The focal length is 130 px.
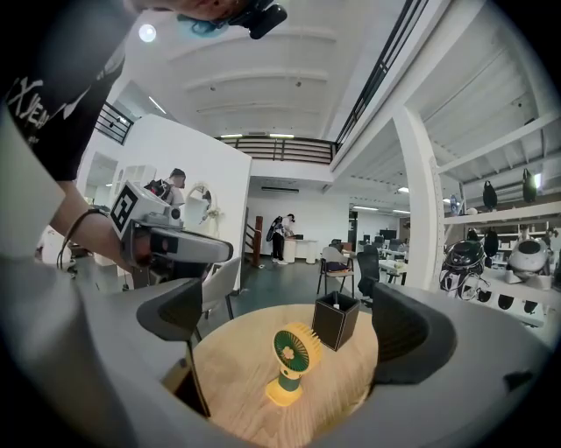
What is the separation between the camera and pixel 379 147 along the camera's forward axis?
1.620 metres

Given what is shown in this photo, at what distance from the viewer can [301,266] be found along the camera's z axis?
3580 millimetres

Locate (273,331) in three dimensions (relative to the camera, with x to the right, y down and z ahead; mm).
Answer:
(-23, 315, 311)

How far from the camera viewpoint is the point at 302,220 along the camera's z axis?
4.241 meters

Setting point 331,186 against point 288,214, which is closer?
point 331,186

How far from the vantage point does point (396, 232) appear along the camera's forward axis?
5.180 m

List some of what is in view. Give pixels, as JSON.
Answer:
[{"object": "fan", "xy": [293, 359]}]

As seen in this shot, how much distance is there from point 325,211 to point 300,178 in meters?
1.595

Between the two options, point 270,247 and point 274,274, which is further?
point 270,247

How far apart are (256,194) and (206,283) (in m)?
3.926

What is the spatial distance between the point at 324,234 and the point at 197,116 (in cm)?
780.5

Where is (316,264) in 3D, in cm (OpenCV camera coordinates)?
(106.3, 134.3, 378.8)

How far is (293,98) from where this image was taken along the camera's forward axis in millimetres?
3981

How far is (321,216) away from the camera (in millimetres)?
4235

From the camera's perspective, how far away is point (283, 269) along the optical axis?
3.224 m

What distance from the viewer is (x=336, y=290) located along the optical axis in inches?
80.02

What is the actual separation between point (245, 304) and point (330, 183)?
3.243 meters

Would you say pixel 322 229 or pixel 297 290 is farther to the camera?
pixel 322 229
